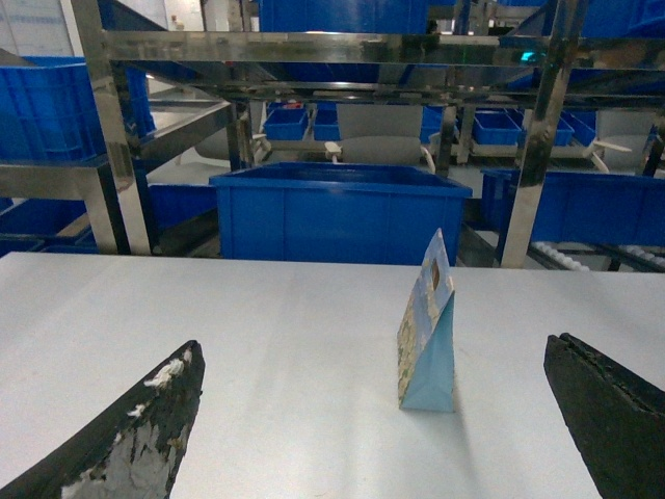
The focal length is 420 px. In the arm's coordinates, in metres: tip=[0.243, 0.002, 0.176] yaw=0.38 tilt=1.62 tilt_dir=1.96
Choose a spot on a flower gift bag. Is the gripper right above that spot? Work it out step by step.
Flower gift bag: pixel (427, 330)
Spot straight below the gripper: below the picture
Gap right in the picture ≈ 0.071 m
Gap up in the picture ≈ 0.241 m
Picture right, in the arm's axes = (cos(yaw), sin(yaw)) = (cos(0.38), sin(0.38)) = (0.929, 0.371)
Picture up, in the arm's axes = (-sin(yaw), cos(yaw)) = (-0.371, 0.929)
Move = gap right × picture right + gap up × picture up = 0.071 × (0.929, 0.371) + 0.241 × (-0.371, 0.929) = (-0.023, 0.250) m
Goal = tip + move = (0.243, 0.002) + (-0.023, 0.250) = (0.220, 0.252) m
Distance to move = √((-0.023)² + 0.250²) = 0.251 m
Lined up (within 0.02 m)? 0.251 ≥ 0.02, so no
